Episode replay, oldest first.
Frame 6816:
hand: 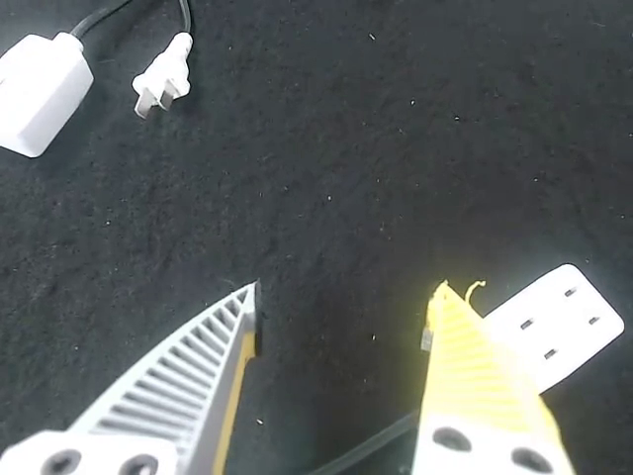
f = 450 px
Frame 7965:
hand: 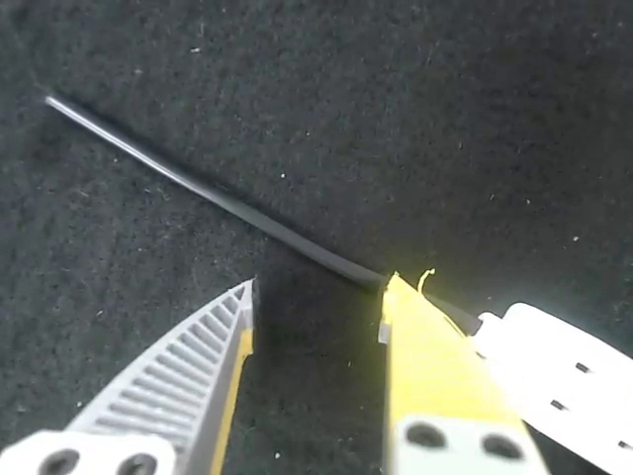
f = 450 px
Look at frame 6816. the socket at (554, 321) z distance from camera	15.8 centimeters
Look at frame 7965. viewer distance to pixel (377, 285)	13.0 centimeters
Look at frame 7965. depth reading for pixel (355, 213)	13.0 centimeters
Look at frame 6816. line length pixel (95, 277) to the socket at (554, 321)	16.9 centimeters
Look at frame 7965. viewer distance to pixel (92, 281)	13.2 centimeters
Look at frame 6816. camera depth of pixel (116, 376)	15.9 centimeters
